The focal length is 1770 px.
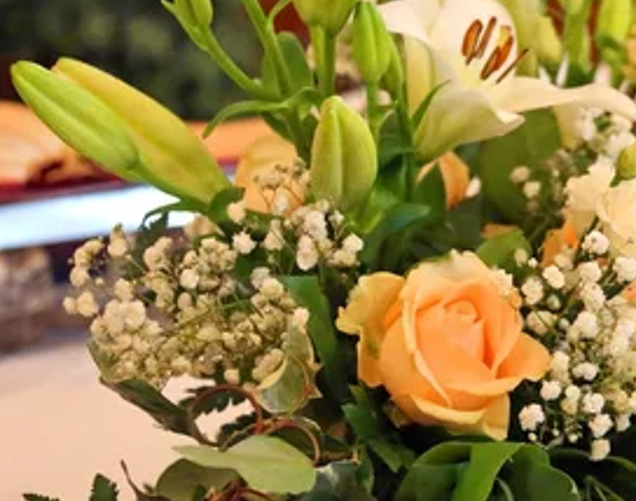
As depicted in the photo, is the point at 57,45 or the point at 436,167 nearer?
the point at 436,167

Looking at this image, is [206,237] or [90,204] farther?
[90,204]

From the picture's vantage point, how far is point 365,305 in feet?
1.90

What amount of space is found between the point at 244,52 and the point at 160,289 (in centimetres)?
276

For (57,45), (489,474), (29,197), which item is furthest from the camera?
(57,45)

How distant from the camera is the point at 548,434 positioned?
0.59m

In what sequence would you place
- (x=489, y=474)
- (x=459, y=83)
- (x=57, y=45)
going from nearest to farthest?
1. (x=489, y=474)
2. (x=459, y=83)
3. (x=57, y=45)

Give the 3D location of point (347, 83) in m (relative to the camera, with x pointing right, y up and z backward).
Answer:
(0.01, 0.08, -0.88)

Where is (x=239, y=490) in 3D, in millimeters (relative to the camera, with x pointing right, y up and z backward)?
(-25, -76, -559)

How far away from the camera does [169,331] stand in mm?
616

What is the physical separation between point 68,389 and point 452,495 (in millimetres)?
587

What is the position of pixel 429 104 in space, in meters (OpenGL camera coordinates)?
(0.04, 0.05, -0.63)

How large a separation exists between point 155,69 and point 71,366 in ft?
7.23

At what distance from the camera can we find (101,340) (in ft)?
2.01

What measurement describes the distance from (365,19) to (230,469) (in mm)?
160

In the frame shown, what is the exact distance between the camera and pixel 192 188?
0.65 m

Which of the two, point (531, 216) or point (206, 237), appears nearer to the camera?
point (206, 237)

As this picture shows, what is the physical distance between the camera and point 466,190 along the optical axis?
75cm

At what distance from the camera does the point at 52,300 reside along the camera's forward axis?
1.21 metres

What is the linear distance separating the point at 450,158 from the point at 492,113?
0.30 ft

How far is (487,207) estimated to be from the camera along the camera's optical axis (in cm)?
76

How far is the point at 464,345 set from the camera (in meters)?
0.56
